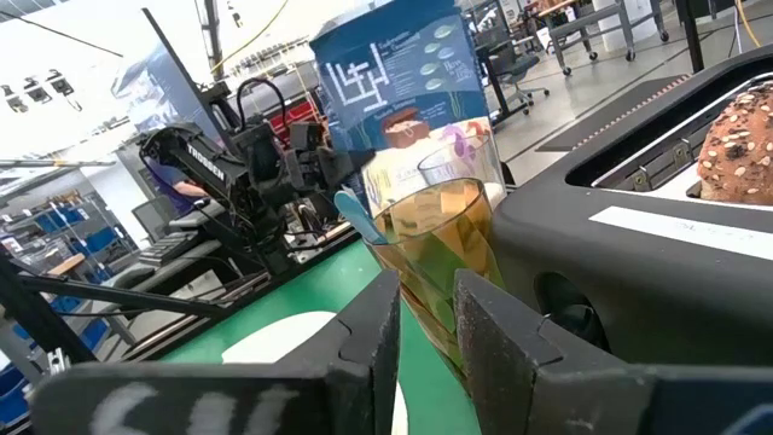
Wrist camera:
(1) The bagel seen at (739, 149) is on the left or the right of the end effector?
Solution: Right
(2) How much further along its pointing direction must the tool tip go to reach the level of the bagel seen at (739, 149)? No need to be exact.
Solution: Approximately 0.06 meters
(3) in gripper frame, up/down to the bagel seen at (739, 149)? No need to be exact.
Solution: Up 0.03 meters
